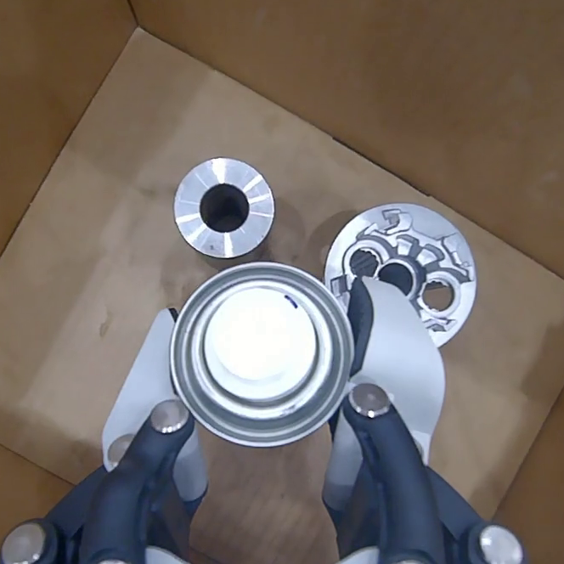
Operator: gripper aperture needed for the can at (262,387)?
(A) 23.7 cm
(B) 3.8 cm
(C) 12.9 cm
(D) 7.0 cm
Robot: (B)
